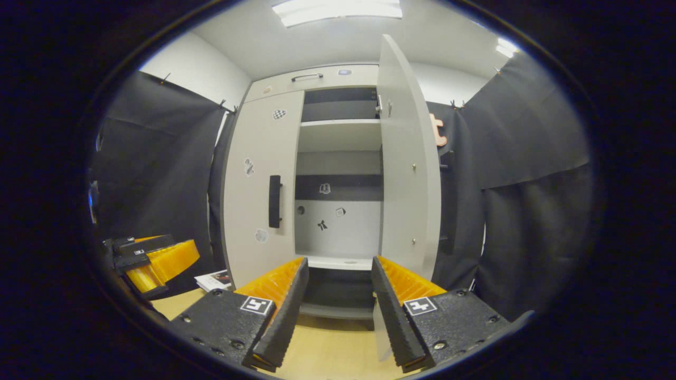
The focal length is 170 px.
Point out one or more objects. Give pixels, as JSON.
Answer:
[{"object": "printed sheet", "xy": [214, 279]}]

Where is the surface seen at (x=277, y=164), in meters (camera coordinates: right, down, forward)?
(-0.185, -0.099, 0.475)

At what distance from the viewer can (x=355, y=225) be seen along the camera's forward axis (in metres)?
0.74

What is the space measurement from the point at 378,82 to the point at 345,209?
1.946 ft

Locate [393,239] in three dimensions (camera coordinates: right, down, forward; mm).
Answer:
(100, 95, 289)

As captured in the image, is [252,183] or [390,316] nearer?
[390,316]

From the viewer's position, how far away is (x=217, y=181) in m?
1.08

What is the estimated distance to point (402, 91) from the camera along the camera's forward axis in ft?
0.64

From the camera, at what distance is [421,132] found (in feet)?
0.51

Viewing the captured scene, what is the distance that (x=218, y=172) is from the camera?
42.87 inches

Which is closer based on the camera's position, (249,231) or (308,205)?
(249,231)

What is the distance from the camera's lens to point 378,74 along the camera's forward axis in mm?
378

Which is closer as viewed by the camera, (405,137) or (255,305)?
(255,305)

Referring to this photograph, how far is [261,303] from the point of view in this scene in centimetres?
6.5

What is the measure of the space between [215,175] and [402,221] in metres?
1.40

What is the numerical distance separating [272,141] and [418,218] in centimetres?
48.7

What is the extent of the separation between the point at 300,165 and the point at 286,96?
385mm

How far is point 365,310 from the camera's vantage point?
45.5 centimetres
